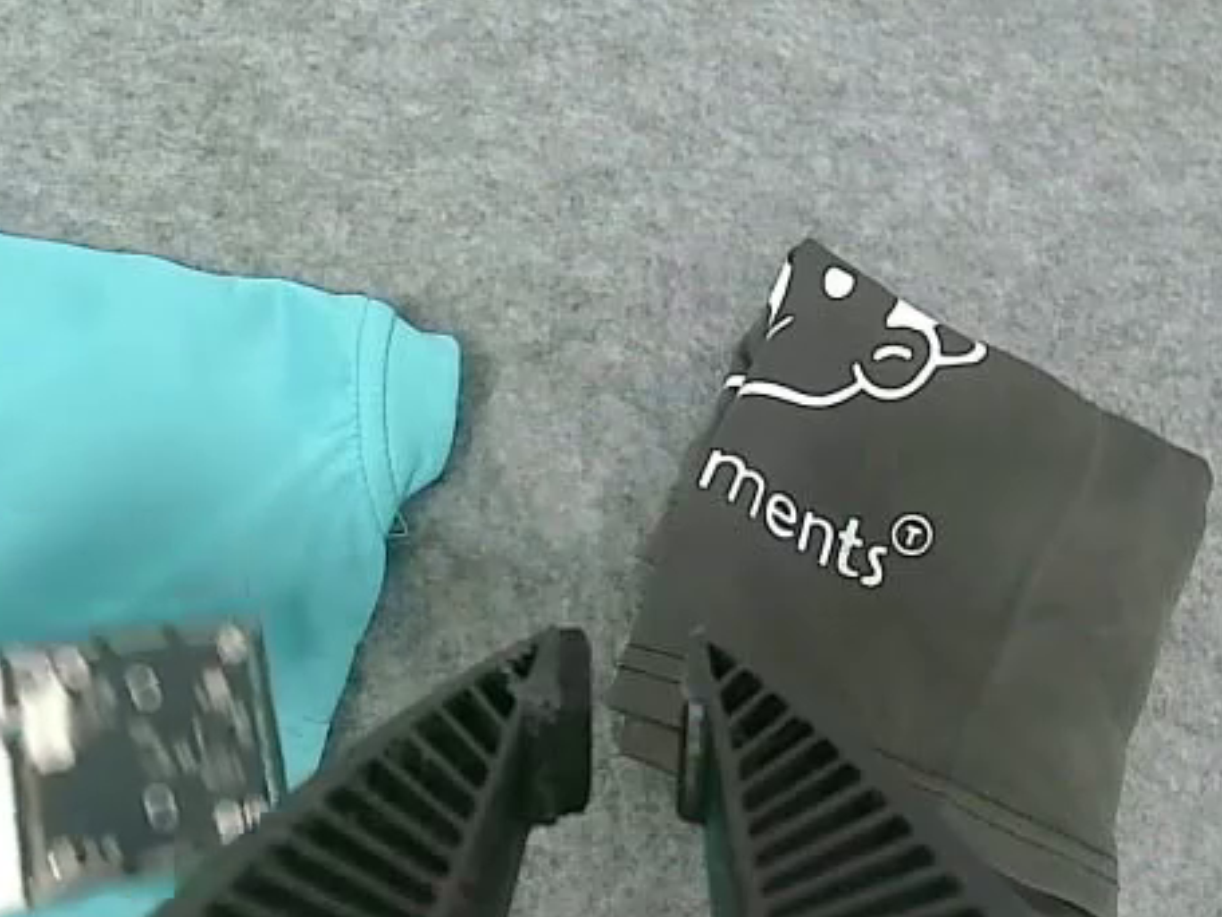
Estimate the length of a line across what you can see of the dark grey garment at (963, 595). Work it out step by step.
True size ~ 15.0 cm
Edges: (682, 483), (1150, 670)
Size in the image = sqrt((1150 - 682)**2 + (670 - 483)**2) = 504 px
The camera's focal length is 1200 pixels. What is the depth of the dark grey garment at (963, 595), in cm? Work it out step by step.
Distance from the camera = focal length * true size / size in the image = 1200 * 15.0 / 504 = 35.7 cm
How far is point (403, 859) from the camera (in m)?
0.10
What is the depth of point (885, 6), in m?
0.45
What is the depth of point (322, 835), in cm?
9.9
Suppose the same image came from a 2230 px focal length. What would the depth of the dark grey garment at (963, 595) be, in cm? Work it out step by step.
Distance from the camera = focal length * true size / size in the image = 2230 * 15.0 / 504 = 66.4 cm
